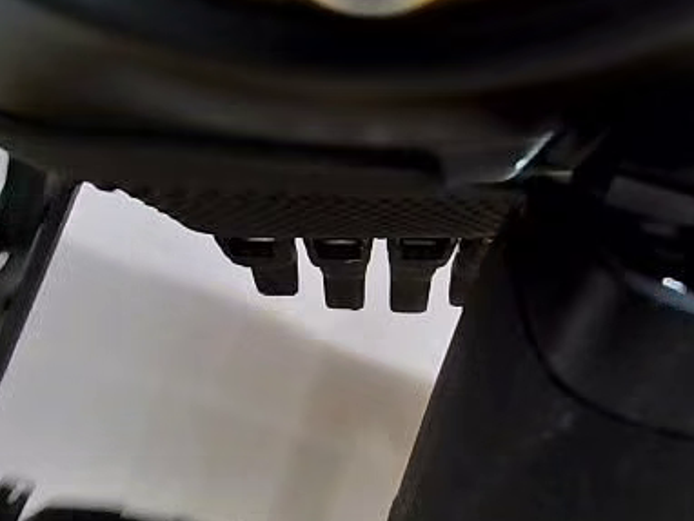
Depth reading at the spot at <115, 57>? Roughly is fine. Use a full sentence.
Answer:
Relative to the camera, the spot at <115, 57> sits at a depth of 5 cm.
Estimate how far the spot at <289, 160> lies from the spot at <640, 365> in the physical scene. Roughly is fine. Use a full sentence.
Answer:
The 3D distance between the spot at <640, 365> and the spot at <289, 160> comes to 5 cm.
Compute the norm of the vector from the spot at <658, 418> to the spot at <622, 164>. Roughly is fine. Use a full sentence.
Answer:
The distance from the spot at <658, 418> to the spot at <622, 164> is 3 cm.
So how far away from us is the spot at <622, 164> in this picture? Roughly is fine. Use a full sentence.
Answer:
The range from the camera to the spot at <622, 164> is 6 cm.
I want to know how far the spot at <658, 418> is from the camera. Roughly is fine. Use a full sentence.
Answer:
Measured from the camera, the spot at <658, 418> is 6 cm away.
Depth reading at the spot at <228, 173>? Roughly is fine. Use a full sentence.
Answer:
The spot at <228, 173> is at a depth of 7 cm.
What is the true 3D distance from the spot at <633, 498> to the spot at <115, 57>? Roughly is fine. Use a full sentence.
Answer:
The spot at <633, 498> and the spot at <115, 57> are 7 cm apart.
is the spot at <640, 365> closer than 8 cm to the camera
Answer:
Yes
